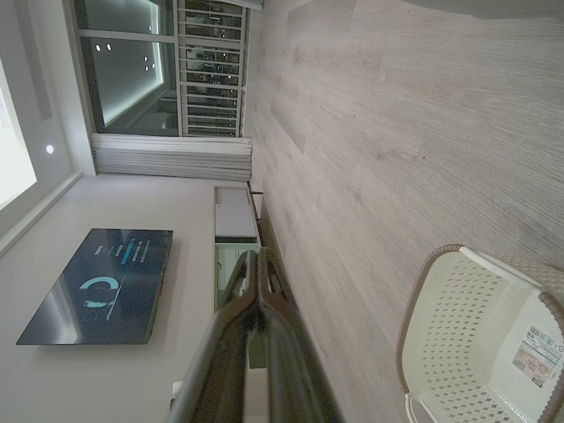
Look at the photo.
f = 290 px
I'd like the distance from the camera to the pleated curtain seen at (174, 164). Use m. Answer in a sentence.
From the lens, the pleated curtain seen at (174, 164) is about 4.045 metres away.
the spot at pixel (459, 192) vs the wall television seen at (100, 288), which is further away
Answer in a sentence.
Of the spot at pixel (459, 192) and the wall television seen at (100, 288), the one sitting further away is the wall television seen at (100, 288).
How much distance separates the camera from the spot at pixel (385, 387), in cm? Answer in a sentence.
The spot at pixel (385, 387) is at a depth of 89.2 centimetres.
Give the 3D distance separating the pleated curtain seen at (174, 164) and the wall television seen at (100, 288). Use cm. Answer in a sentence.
Between the pleated curtain seen at (174, 164) and the wall television seen at (100, 288), the distance is 241.8 centimetres.
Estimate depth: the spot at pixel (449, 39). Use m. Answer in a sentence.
The distance between the lens and the spot at pixel (449, 39) is 0.660 metres.
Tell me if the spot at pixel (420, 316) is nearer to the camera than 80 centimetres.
Yes
